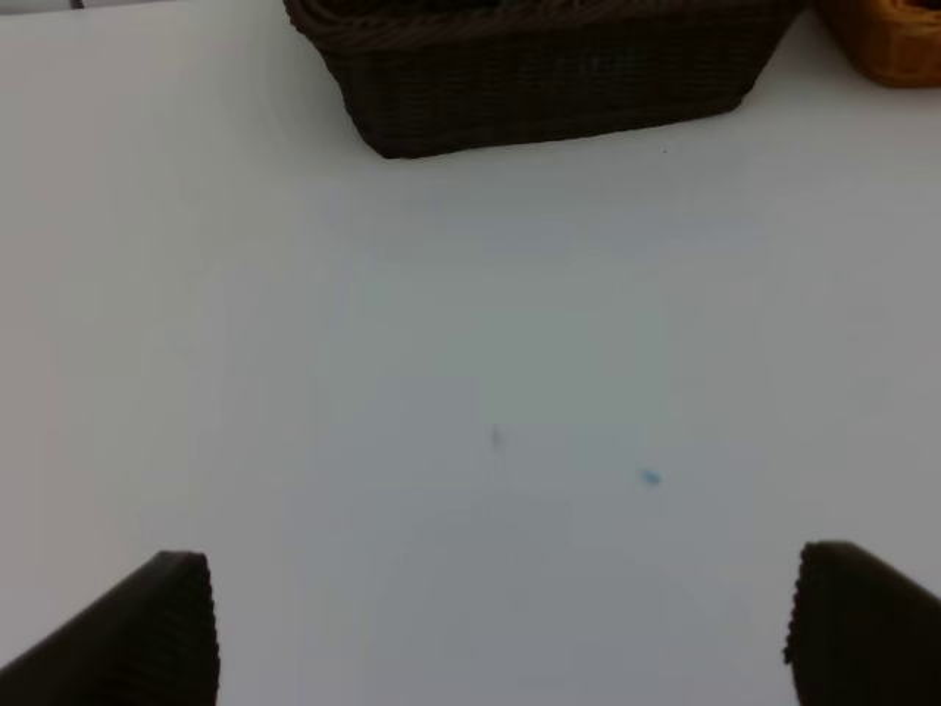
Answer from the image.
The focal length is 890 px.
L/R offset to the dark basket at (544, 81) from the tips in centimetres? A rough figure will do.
4 right
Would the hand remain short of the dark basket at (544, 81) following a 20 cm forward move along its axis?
yes
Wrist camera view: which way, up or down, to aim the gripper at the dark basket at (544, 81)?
up
